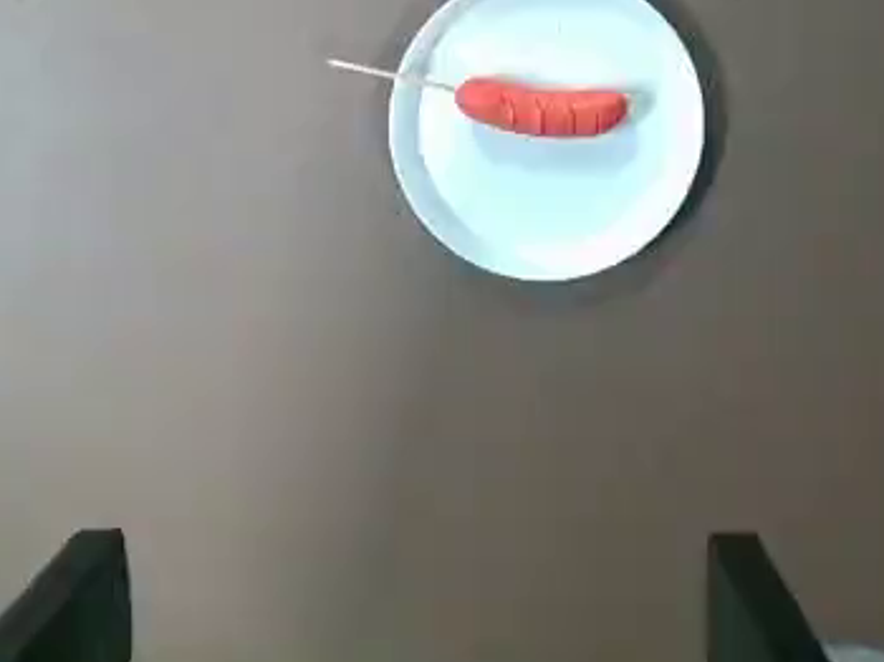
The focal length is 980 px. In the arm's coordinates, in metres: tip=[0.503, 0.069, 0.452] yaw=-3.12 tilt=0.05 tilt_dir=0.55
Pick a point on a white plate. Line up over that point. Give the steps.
White plate: at (529, 208)
Spot straight below the gripper: (500, 184)
Gap right in the picture ≈ 0.018 m
Gap up in the picture ≈ -0.014 m
Picture right, in the arm's axes = (cos(yaw), sin(yaw)) = (cos(-3.12), sin(-3.12)) = (-1.000, -0.022)
Picture up, in the arm's axes = (-sin(yaw), cos(yaw)) = (0.022, -1.000)
Move = gap right × picture right + gap up × picture up = 0.018 × (-1.000, -0.022) + (-0.014) × (0.022, -1.000) = (-0.018, 0.014) m
Goal = tip + move = (0.503, 0.069) + (-0.018, 0.014) = (0.485, 0.083) m
Distance to move = √((-0.018)² + 0.014²) = 0.023 m
Lined up to begin with (within 0.02 m)? 0.023 ≥ 0.02, so no
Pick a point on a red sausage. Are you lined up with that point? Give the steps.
Red sausage: at (521, 107)
Spot straight below the gripper: (500, 184)
Gap right in the picture ≈ 0.014 m
Gap up in the picture ≈ 0.049 m
Picture right, in the arm's axes = (cos(yaw), sin(yaw)) = (cos(-3.12), sin(-3.12)) = (-1.000, -0.022)
Picture up, in the arm's axes = (-sin(yaw), cos(yaw)) = (0.022, -1.000)
Move = gap right × picture right + gap up × picture up = 0.014 × (-1.000, -0.022) + 0.049 × (0.022, -1.000) = (-0.013, -0.049) m
Goal = tip + move = (0.503, 0.069) + (-0.013, -0.049) = (0.490, 0.020) m
Distance to move = √((-0.013)² + (-0.049)²) = 0.051 m
Lined up (within 0.02 m)? 0.051 ≥ 0.02, so no
